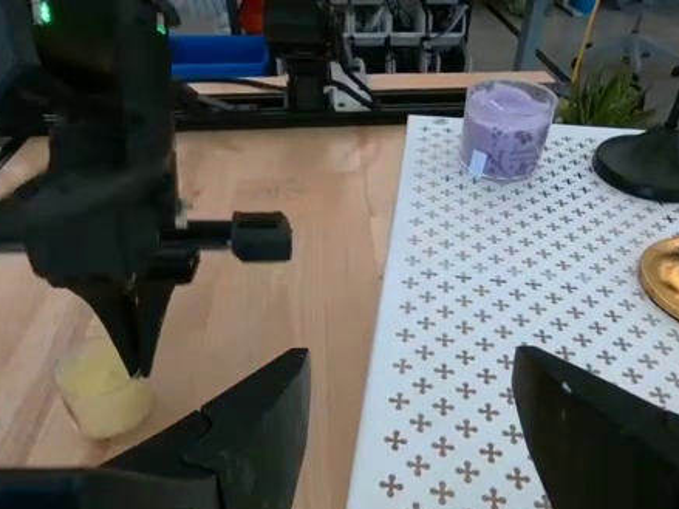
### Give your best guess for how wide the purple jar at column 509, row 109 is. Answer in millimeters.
47

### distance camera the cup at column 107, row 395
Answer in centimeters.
29.9

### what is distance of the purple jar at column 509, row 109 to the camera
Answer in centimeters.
28.2

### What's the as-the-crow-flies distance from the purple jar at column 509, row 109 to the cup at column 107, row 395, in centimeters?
28.9

